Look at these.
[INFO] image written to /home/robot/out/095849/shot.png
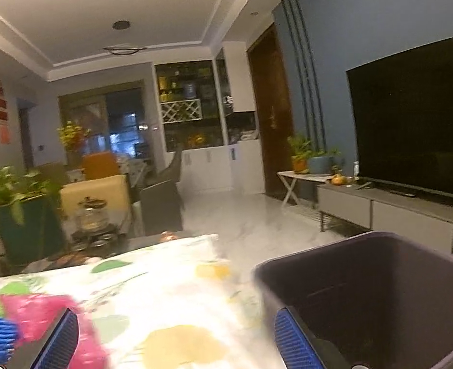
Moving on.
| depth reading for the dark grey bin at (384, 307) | 0.36 meters |
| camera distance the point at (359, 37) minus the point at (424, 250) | 1.68 meters |
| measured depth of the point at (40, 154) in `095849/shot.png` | 4.47 meters |
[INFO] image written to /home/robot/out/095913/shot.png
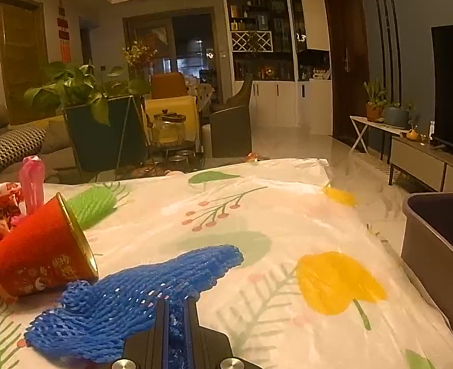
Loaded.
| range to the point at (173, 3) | 4.30 meters |
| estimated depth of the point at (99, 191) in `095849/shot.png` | 2.06 meters |
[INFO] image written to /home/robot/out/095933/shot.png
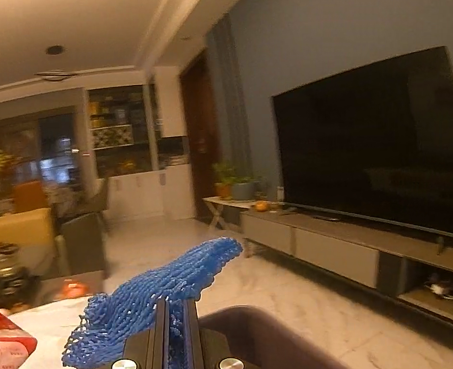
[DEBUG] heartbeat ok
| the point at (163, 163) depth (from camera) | 4.64 meters |
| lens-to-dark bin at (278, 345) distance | 0.30 meters |
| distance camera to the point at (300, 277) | 1.90 meters |
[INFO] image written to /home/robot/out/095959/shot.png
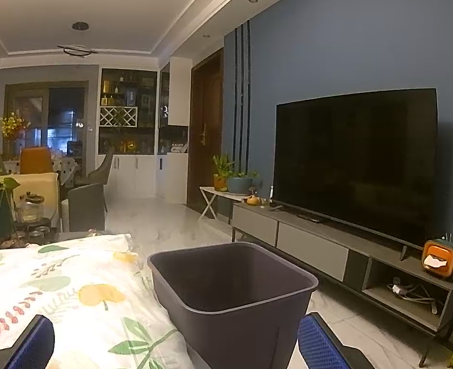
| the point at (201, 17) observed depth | 3.29 meters |
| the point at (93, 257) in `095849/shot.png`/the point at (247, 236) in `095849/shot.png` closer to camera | the point at (93, 257) in `095849/shot.png` |
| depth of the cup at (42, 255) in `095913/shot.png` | 0.20 meters |
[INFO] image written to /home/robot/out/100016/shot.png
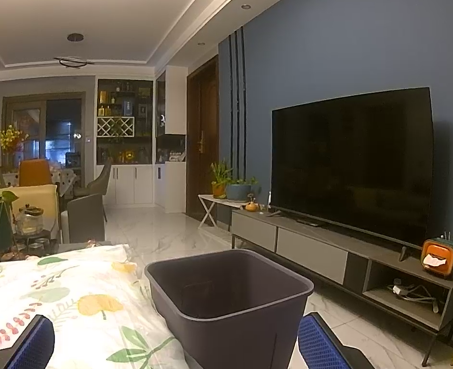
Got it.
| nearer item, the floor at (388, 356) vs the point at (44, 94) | the floor at (388, 356) |
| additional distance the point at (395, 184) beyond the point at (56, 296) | 1.07 meters |
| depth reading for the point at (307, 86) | 2.29 meters |
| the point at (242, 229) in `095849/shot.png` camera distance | 2.73 meters |
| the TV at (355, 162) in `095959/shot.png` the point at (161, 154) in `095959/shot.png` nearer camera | the TV at (355, 162) in `095959/shot.png` |
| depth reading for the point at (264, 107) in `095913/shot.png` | 4.82 meters |
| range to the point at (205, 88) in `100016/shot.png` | 4.21 meters |
